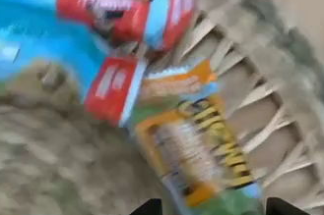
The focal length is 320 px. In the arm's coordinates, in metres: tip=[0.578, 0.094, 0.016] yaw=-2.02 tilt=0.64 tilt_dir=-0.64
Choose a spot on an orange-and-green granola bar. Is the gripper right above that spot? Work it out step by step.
Orange-and-green granola bar: pixel (202, 175)
Where the gripper would land: (216, 209)
Error right in the image ≈ -0.008 m
Error up in the image ≈ 0.008 m
Image right, in the arm's axes = (cos(yaw), sin(yaw)) = (cos(-2.02), sin(-2.02)) = (-0.434, -0.901)
Image up, in the arm's axes = (-sin(yaw), cos(yaw)) = (0.901, -0.434)
Move = error right × image right + error up × image up = -0.008 × (-0.434, -0.901) + 0.008 × (0.901, -0.434) = (0.011, 0.004) m
New position = tip + move = (0.578, 0.094) + (0.011, 0.004) = (0.589, 0.098) m
Distance to move = √(0.011² + 0.004²) = 0.012 m
Lined up (within 0.02 m)? 0.012 < 0.02, so yes
